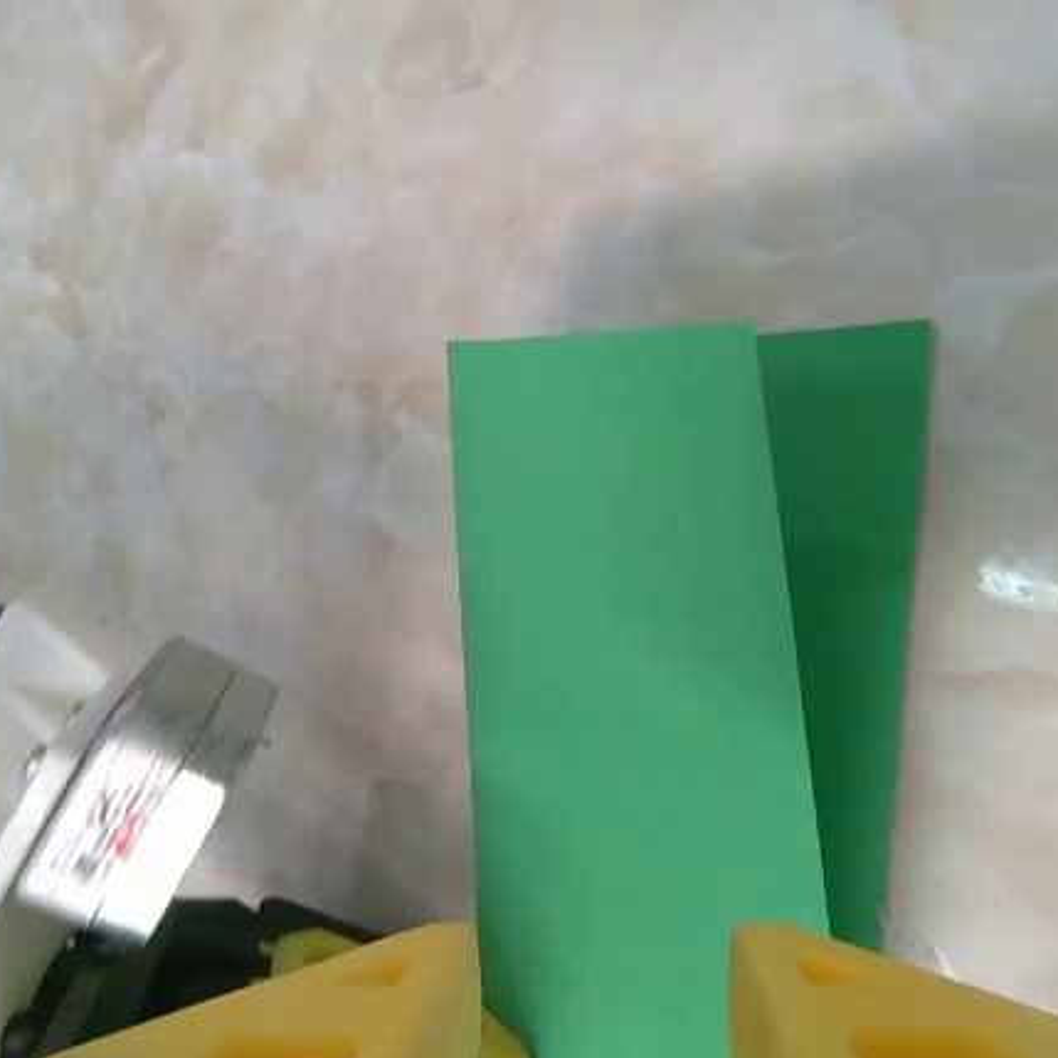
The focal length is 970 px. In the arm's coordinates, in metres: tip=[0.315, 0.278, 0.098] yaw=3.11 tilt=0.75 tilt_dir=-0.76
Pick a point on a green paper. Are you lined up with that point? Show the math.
Green paper: at (842, 388)
Where the gripper would land, going straight down: (903, 809)
Error right in the picture ≈ -0.009 m
Error up in the picture ≈ 0.075 m
Picture right, in the arm's axes = (cos(yaw), sin(yaw)) = (cos(3.11), sin(3.11)) = (-1.000, 0.032)
Picture up, in the arm's axes = (-sin(yaw), cos(yaw)) = (-0.032, -1.000)
Move = error right × picture right + error up × picture up = -0.009 × (-1.000, 0.032) + 0.075 × (-0.032, -1.000) = (0.007, -0.075) m
Target = tip + move = (0.315, 0.278) + (0.007, -0.075) = (0.322, 0.203) m
Length of the move = √(0.007² + (-0.075)²) = 0.075 m
Lined up (within 0.02 m)? 0.075 ≥ 0.02, so no
